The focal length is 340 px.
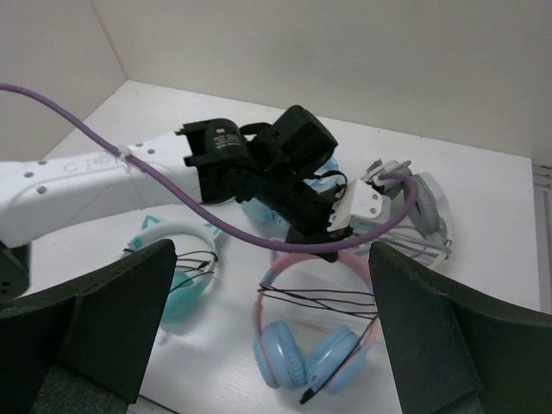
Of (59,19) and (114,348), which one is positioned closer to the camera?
(114,348)

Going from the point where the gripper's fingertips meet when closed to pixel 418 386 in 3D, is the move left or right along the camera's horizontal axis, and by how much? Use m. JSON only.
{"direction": "right", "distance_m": 0.044}

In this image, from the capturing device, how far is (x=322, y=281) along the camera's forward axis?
596 mm

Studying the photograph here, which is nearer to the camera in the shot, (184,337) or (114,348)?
(114,348)

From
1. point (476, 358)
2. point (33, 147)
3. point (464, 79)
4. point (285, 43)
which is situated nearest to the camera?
point (476, 358)

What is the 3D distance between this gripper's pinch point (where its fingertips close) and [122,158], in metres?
0.22

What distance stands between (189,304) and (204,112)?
0.54 metres

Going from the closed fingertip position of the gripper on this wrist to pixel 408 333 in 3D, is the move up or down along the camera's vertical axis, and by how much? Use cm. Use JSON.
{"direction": "down", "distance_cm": 2.0}

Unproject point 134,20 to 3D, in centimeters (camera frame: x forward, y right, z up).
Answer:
(83.9, -37.4, 46.2)

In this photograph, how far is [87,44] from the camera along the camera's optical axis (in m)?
0.86

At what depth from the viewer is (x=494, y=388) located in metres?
0.06

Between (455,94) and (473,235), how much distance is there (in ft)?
0.95

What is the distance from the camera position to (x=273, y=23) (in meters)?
0.71

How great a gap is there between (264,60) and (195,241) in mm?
450

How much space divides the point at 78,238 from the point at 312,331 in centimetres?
50.0

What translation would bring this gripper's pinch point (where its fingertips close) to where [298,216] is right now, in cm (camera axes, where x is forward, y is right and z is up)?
(26.9, 2.5, 0.5)

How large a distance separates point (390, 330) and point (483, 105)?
28.40 inches

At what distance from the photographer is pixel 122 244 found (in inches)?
26.19

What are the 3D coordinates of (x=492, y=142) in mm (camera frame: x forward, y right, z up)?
(745, 463, 137)

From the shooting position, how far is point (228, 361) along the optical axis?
525 millimetres

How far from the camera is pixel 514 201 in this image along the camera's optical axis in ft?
2.21

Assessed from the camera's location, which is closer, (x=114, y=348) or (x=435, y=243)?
(x=114, y=348)

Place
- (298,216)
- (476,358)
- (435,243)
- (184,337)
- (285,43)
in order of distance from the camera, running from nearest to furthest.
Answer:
(476,358), (298,216), (184,337), (435,243), (285,43)

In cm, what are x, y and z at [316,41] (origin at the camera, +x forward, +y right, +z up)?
(71.1, 7.1, 34.4)

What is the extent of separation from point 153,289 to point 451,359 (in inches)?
3.90

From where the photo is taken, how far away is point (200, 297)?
0.59 meters

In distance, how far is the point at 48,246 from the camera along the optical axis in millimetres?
673
